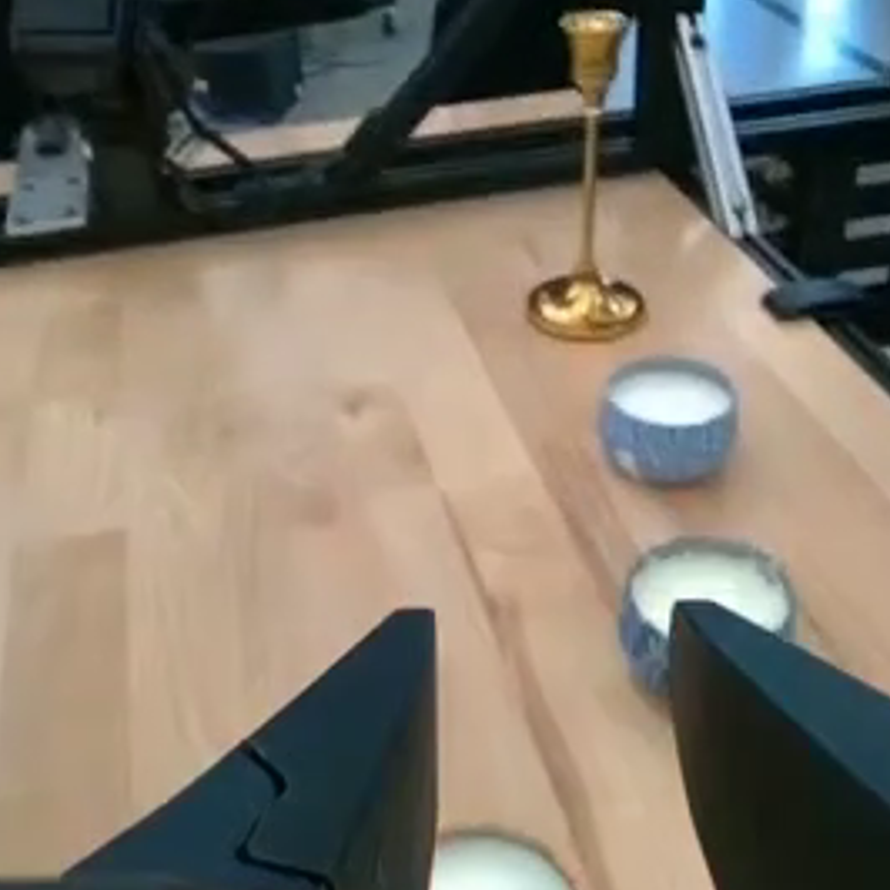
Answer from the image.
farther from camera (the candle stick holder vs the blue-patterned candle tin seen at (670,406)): The candle stick holder
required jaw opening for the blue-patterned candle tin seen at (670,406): 5.9 cm
